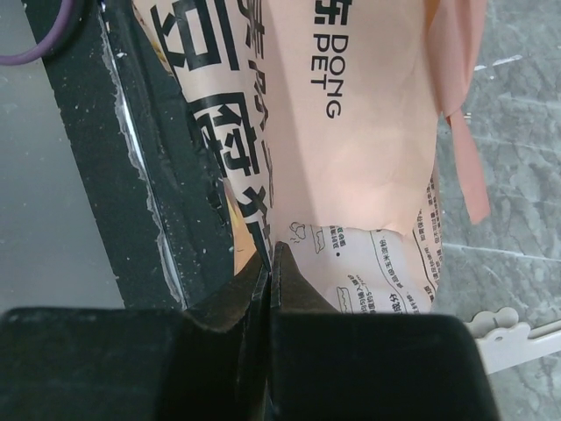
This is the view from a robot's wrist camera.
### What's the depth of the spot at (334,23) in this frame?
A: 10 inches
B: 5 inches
B

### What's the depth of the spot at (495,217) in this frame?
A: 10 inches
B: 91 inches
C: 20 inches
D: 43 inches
A

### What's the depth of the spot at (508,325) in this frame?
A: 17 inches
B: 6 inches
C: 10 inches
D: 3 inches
C

